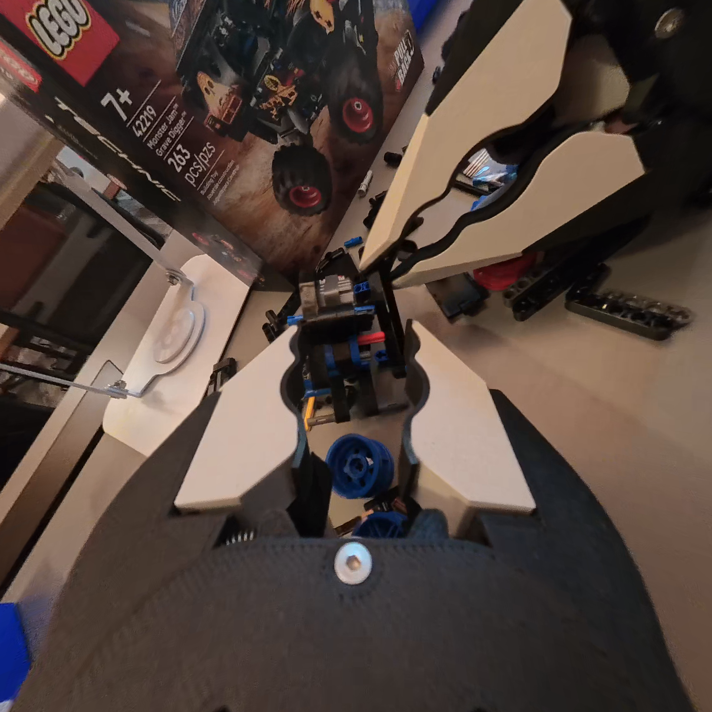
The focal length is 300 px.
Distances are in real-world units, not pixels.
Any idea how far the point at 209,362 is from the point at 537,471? 10.7 inches
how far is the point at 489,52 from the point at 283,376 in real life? 4.7 inches
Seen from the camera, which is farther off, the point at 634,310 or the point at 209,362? the point at 209,362
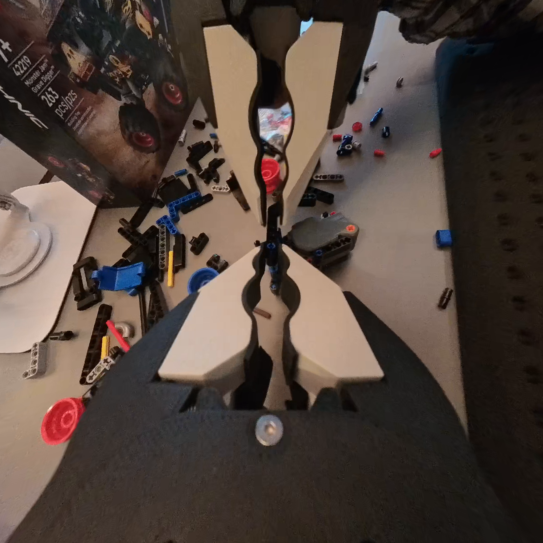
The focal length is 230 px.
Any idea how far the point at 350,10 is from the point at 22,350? 14.1 inches
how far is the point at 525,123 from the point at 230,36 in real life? 10.2 inches
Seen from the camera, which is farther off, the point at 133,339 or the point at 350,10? the point at 133,339
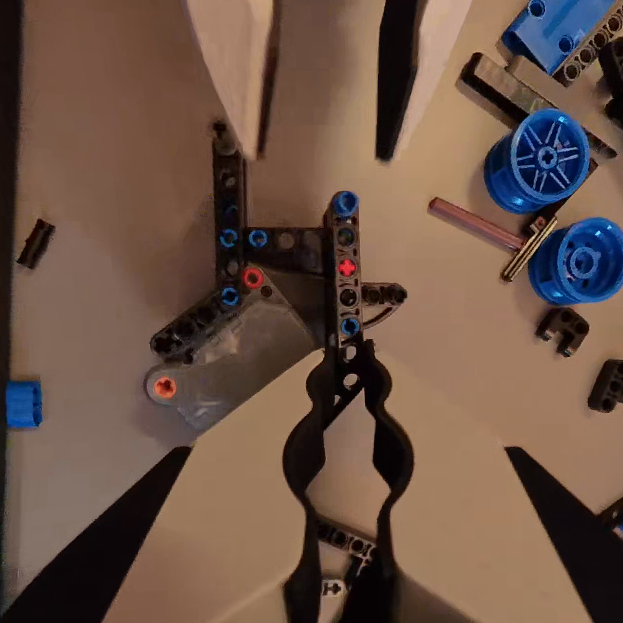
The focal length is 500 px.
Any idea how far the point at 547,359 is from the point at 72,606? 7.4 inches
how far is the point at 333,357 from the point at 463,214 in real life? 3.5 inches
